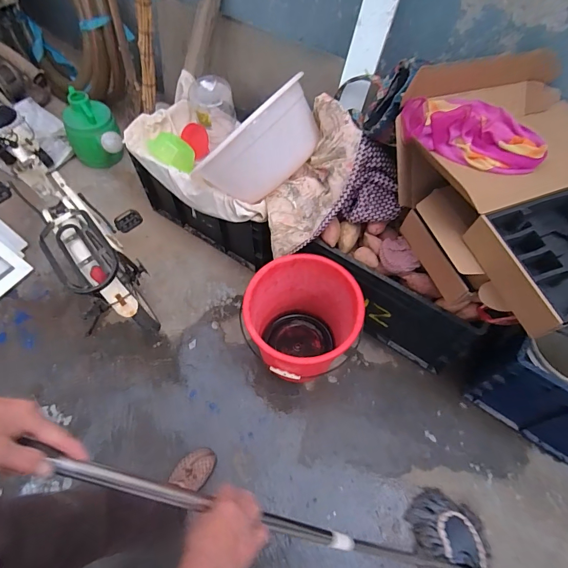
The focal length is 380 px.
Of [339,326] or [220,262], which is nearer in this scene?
[339,326]

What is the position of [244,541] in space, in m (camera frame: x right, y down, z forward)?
(-0.050, 0.325, 0.480)

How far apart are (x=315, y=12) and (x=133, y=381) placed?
4.267ft

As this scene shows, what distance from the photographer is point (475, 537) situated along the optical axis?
986 mm

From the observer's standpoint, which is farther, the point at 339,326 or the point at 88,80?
the point at 88,80

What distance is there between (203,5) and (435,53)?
0.81 metres

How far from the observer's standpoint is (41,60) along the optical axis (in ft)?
6.42

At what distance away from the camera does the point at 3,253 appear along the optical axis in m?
1.39

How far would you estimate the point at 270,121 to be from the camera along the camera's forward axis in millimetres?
1014

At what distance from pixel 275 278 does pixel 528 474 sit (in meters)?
0.93

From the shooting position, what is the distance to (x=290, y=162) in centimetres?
108.9

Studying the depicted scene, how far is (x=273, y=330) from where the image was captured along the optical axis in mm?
1319

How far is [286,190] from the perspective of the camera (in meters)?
1.10

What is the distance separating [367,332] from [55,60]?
6.910 feet

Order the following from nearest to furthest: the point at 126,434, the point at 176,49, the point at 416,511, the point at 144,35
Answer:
the point at 416,511
the point at 126,434
the point at 144,35
the point at 176,49

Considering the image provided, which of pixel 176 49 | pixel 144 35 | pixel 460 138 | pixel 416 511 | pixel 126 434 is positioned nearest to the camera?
pixel 460 138

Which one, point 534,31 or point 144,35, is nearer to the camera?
point 534,31

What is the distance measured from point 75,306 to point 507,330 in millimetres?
1401

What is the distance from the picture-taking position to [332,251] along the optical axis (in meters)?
1.08

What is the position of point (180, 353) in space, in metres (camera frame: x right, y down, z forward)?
(-0.344, 0.233, 1.262)

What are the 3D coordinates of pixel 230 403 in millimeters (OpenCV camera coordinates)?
(-165, 373, 1179)

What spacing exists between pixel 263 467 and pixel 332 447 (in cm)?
21.2

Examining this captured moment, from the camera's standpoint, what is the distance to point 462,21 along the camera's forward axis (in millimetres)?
979
